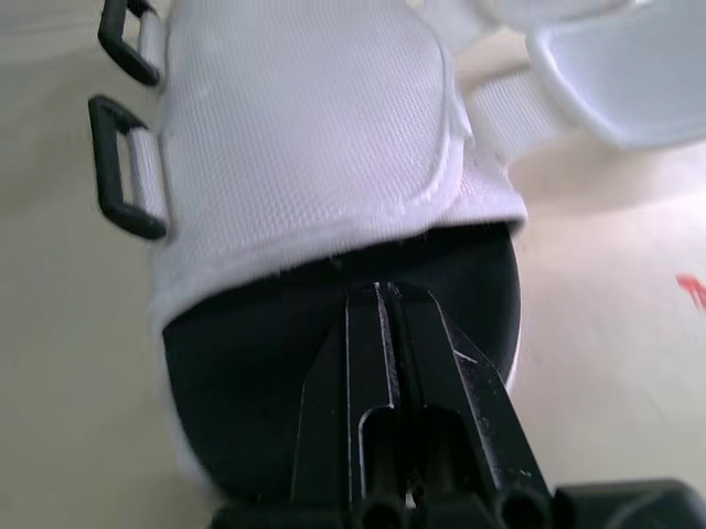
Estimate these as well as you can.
Q: Can you tell how far the surface at (395,278) is from the camera? Report lengths in cm. Tell me briefly.
A: Maybe 10.3 cm.
Q: Let me check the distance from the surface at (466,247) to the surface at (407,263). Report lengths in cm. Tell me briefly.
A: Around 1.6 cm.
Q: distance from camera to the surface at (324,228)? Report lengths in cm. Tell me briefly.
A: 8.5 cm, roughly.
